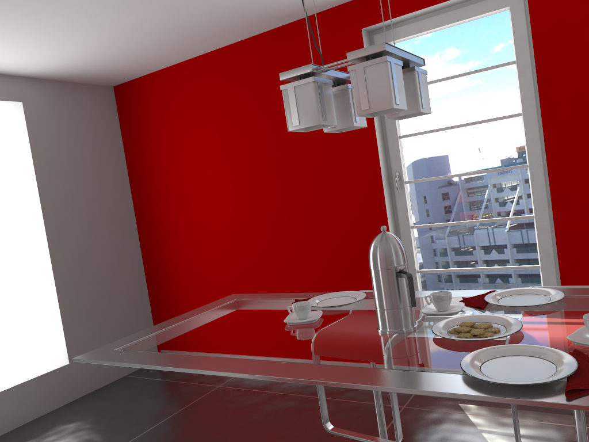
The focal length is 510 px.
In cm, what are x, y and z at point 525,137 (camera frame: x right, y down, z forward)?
(138, -50, 304)

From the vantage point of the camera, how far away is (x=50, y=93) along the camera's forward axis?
165 inches

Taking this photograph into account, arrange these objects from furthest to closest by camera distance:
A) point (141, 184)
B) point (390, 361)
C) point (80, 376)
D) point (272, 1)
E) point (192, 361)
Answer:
1. point (141, 184)
2. point (80, 376)
3. point (272, 1)
4. point (192, 361)
5. point (390, 361)

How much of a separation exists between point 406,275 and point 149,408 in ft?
9.88

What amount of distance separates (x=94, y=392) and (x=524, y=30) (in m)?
4.13

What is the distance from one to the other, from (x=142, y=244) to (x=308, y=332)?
3.61 meters

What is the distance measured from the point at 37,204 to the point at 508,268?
351cm

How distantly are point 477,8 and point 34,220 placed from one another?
3594 mm

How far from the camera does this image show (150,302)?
4.84 m

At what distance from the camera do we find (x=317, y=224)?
12.3 ft

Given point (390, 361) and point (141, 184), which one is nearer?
point (390, 361)

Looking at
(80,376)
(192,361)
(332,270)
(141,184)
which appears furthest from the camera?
(141,184)

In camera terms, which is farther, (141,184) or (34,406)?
(141,184)

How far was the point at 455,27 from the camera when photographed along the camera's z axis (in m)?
3.19

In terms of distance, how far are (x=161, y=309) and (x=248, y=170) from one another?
1680 millimetres

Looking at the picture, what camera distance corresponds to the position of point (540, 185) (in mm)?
3034

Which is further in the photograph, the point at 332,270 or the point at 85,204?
the point at 85,204

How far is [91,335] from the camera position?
14.1 ft

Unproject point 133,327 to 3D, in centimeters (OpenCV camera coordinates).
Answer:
(-147, 97, 466)

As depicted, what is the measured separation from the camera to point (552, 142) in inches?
113

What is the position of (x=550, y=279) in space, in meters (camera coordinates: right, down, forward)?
(1.54, 0.36, 3.07)

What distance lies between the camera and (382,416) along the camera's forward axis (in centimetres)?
238

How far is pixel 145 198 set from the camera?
15.4 ft
